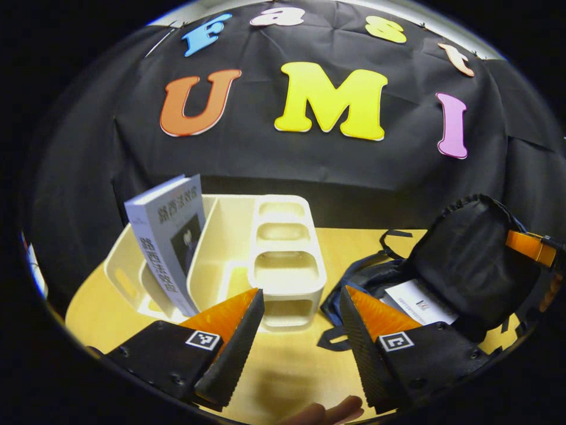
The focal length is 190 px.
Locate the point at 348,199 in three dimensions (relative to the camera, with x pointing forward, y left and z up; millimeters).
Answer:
(579, -211, 50)

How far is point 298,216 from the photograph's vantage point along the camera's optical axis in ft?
1.119

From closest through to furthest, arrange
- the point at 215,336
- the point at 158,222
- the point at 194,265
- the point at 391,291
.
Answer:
the point at 215,336 → the point at 158,222 → the point at 194,265 → the point at 391,291

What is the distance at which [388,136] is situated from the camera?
0.481m

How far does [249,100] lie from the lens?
477 millimetres

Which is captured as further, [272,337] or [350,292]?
[272,337]

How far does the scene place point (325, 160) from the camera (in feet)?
1.764

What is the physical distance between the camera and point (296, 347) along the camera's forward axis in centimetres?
22.0

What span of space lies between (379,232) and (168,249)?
2.128ft

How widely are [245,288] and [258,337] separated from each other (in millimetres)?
128

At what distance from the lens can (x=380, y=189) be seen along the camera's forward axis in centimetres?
54.9

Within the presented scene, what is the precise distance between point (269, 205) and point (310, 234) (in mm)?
113

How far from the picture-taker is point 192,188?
0.923 ft

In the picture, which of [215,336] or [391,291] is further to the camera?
[391,291]

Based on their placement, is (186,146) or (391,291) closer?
(391,291)

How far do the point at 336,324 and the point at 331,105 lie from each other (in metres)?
0.631

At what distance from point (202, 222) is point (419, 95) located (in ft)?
2.599

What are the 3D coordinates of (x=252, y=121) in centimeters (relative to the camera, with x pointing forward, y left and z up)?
(50.3, 10.0, 31.3)

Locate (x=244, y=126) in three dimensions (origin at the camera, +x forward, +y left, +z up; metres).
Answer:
(0.508, 0.125, 0.298)

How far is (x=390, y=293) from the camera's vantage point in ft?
0.920

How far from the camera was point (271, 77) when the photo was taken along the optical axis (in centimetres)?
44.4

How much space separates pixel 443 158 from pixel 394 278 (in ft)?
1.686

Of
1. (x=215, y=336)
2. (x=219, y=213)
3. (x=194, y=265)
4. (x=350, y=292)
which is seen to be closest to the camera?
(x=215, y=336)
